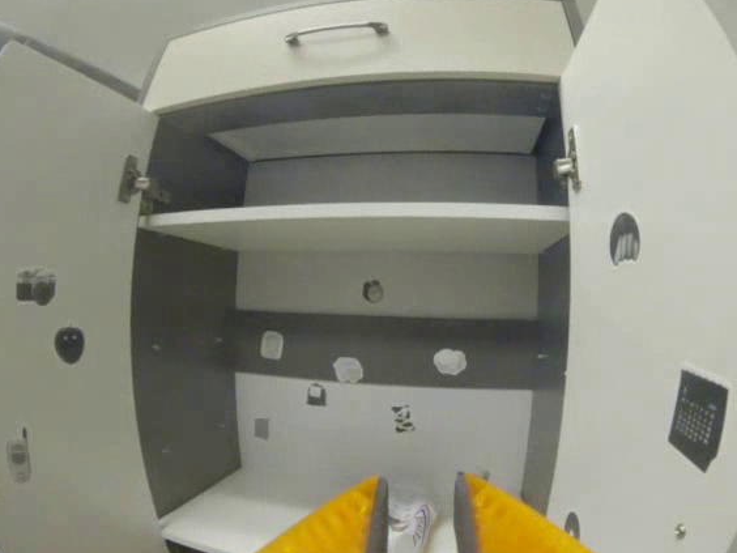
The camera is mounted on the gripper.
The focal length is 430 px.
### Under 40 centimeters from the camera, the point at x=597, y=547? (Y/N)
Y

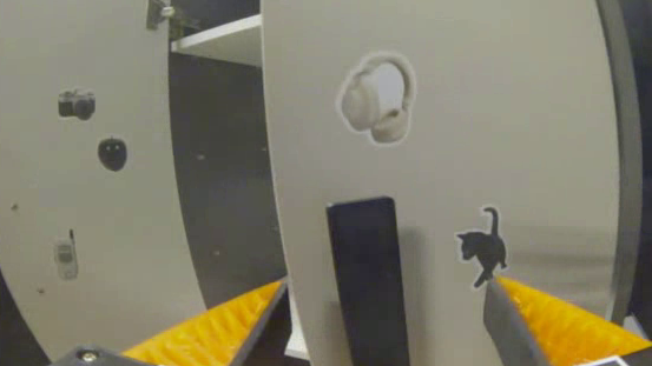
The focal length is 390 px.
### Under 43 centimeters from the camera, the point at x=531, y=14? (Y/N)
Y

